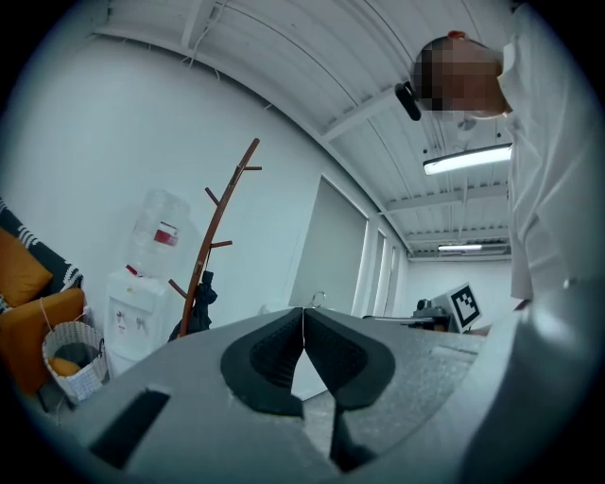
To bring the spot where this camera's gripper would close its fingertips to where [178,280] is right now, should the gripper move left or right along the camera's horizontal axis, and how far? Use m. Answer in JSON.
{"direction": "left", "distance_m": 0.851}

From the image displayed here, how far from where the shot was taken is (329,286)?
189.1 centimetres

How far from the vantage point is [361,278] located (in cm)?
244.9

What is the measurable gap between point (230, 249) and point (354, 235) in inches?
78.71

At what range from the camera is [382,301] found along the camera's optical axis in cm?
298.2

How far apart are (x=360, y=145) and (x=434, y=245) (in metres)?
4.18

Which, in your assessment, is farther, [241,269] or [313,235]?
[313,235]

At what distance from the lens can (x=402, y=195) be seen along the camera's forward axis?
2.28 metres

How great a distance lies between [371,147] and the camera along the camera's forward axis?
1.63 m

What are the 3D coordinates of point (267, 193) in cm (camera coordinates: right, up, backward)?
(-32.2, 42.9, -125.2)

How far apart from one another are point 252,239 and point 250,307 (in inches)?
22.33

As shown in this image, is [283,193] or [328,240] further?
[328,240]

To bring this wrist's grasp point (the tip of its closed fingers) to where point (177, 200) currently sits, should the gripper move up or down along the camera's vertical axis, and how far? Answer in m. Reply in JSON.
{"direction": "up", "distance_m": 0.263}

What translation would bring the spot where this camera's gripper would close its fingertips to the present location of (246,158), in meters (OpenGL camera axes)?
(-0.286, 0.454, -0.506)

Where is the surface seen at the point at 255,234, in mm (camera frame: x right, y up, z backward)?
(-397, 43, -1158)

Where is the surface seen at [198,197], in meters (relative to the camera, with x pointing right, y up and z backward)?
(-0.762, 0.315, -0.886)

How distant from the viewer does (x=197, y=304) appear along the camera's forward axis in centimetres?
44.8

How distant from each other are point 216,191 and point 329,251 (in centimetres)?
150.5

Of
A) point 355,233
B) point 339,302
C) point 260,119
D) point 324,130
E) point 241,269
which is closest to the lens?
point 241,269

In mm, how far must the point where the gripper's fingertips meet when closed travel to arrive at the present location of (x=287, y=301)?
1319

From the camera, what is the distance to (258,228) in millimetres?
1178

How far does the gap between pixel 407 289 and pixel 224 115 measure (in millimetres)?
6072

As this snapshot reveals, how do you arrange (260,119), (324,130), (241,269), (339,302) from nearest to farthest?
(241,269) → (260,119) → (324,130) → (339,302)

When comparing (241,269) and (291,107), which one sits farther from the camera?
(291,107)

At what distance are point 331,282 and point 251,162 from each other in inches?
68.10

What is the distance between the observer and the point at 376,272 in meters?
2.96

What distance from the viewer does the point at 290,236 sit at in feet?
4.53
